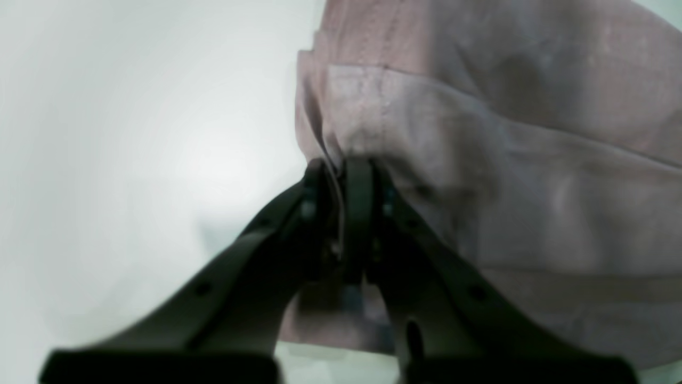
- viewer distance to the surface at column 196, row 24: 12.1 cm.
- closest to lens, the surface at column 504, row 100 or the surface at column 534, row 330: The surface at column 534, row 330.
- the surface at column 587, row 133 depth value: 13.1 cm.
